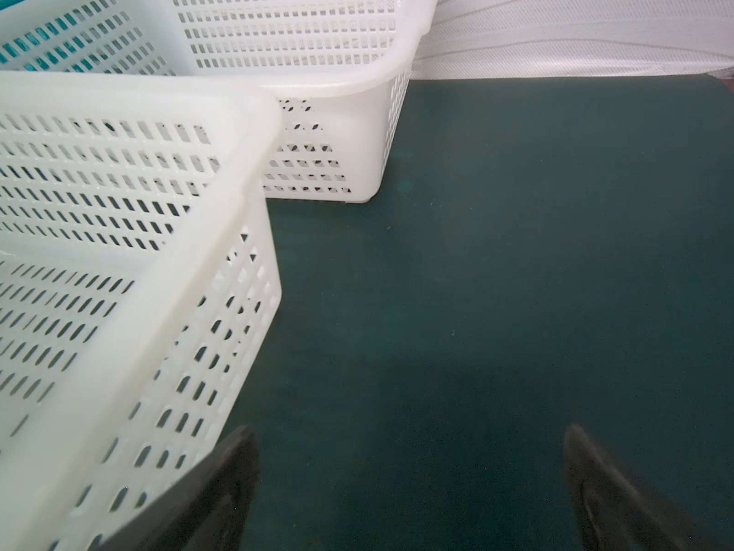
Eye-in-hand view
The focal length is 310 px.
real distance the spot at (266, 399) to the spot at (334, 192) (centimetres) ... 13.5
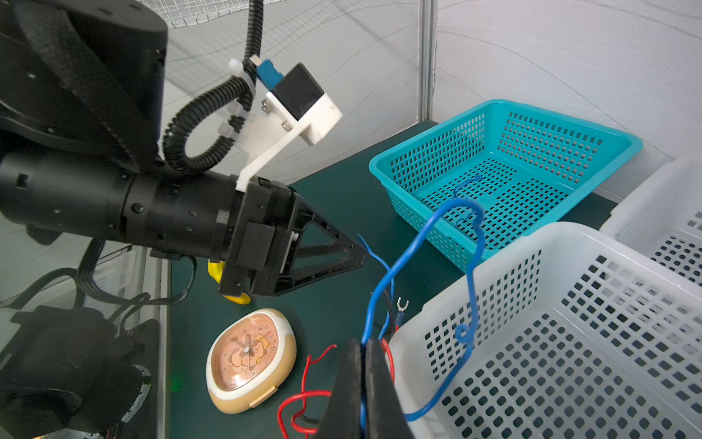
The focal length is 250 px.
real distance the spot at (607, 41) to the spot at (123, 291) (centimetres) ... 88.1
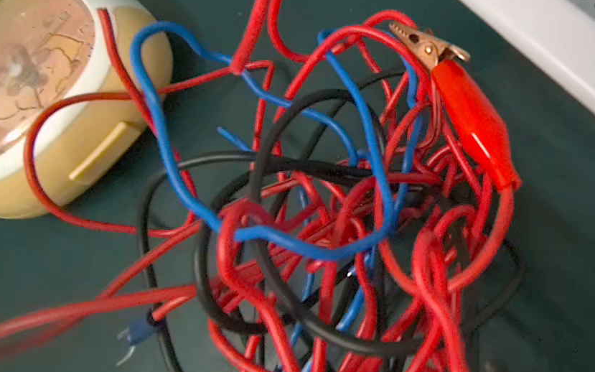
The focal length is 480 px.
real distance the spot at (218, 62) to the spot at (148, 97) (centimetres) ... 5.7
